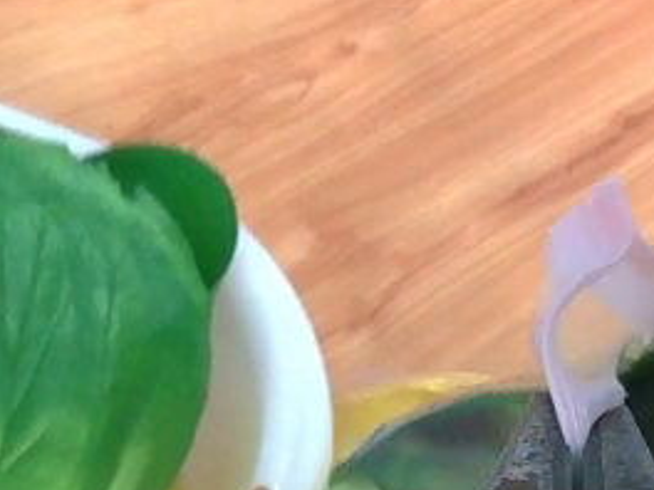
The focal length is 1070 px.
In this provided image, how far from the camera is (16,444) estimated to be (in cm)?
28.0

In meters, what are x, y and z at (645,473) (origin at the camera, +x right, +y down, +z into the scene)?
(0.033, 0.024, 0.106)

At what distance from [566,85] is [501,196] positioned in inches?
3.47

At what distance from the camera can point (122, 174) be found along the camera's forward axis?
0.306 meters

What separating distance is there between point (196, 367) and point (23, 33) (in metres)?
0.275

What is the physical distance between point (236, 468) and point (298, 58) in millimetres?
284

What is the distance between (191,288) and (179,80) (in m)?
0.251

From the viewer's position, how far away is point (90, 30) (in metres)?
0.527

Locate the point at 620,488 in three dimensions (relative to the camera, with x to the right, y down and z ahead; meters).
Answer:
(0.029, 0.024, 0.101)

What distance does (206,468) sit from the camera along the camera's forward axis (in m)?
0.320

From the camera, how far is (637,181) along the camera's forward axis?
0.562m

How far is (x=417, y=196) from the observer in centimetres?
52.6

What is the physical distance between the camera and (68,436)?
0.912 ft

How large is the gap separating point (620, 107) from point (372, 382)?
8.84 inches

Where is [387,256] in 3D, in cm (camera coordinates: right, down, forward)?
(3.0, 0.5, 50.8)

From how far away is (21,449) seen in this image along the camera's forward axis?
0.918 feet

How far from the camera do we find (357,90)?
1.793 ft
